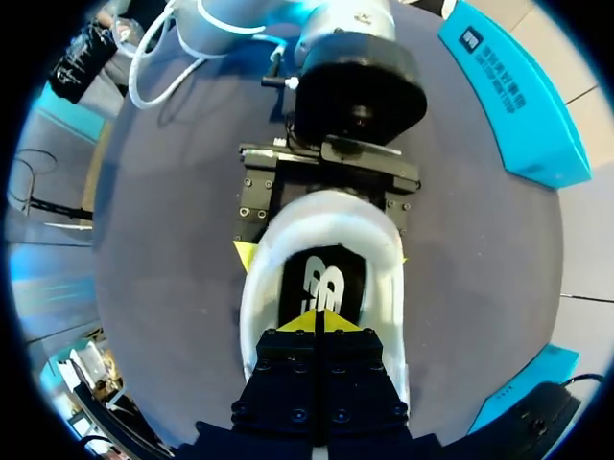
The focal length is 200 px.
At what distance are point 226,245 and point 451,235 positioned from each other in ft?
0.74

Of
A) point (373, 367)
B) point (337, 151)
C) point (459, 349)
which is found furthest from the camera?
point (459, 349)

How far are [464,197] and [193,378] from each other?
1.257 ft

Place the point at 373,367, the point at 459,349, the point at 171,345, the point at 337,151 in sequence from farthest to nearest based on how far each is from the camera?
1. the point at 459,349
2. the point at 171,345
3. the point at 337,151
4. the point at 373,367

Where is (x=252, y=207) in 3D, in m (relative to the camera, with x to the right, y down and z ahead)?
(-0.044, -0.018, 0.125)

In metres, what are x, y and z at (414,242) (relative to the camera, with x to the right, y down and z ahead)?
(0.092, 0.007, 0.181)

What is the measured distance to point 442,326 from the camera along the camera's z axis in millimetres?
179

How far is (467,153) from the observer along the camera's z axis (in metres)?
0.19

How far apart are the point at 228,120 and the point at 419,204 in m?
0.22

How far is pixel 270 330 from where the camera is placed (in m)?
0.09

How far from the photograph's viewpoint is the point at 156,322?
0.520 feet

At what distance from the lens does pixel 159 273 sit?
16.3 cm

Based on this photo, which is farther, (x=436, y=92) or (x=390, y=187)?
(x=436, y=92)

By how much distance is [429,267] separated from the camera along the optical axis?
18.1 centimetres

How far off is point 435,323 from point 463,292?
0.05 meters

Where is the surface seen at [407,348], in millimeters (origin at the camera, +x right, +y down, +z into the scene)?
(91, 119, 175)

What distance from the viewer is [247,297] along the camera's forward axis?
0.09m

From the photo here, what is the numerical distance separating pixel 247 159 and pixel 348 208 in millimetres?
95

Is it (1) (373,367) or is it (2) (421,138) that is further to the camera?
(2) (421,138)

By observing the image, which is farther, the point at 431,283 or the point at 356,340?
the point at 431,283

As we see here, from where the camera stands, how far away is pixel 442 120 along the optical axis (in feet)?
0.64

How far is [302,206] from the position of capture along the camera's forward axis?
0.205 feet

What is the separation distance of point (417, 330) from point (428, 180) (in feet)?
0.52
